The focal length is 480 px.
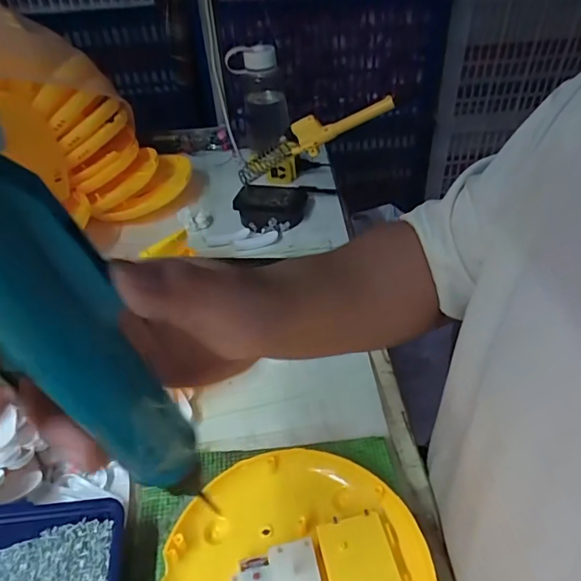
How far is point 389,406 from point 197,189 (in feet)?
1.731

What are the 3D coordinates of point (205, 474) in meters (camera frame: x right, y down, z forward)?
(-0.074, 0.161, 0.416)

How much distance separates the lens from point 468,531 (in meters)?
0.322

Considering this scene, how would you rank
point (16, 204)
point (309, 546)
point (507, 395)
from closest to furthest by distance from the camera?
point (16, 204) < point (507, 395) < point (309, 546)

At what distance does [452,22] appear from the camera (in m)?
1.452

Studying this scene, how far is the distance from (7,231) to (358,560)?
0.310 m

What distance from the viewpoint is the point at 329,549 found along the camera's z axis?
0.335 meters

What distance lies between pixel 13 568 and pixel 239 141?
0.761 meters

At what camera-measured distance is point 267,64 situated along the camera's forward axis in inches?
30.70

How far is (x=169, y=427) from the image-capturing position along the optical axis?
199mm

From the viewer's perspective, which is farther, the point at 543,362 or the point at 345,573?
the point at 345,573

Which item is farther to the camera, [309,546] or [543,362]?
[309,546]

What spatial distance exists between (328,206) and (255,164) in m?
0.137

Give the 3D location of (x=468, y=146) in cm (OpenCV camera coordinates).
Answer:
(62.4, -50.2, 166.3)

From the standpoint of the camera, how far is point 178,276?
0.171 metres

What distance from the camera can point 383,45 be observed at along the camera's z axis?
4.684 feet

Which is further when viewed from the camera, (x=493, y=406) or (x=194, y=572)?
(x=194, y=572)

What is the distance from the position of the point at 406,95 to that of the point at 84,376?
5.281 ft

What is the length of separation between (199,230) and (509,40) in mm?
1320

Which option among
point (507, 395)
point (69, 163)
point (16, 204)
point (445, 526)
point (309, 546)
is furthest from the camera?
point (69, 163)

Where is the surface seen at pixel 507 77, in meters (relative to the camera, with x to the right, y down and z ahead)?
(0.708, -0.694, 1.555)

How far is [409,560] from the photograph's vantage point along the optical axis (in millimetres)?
332

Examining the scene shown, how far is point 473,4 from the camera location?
4.647 ft
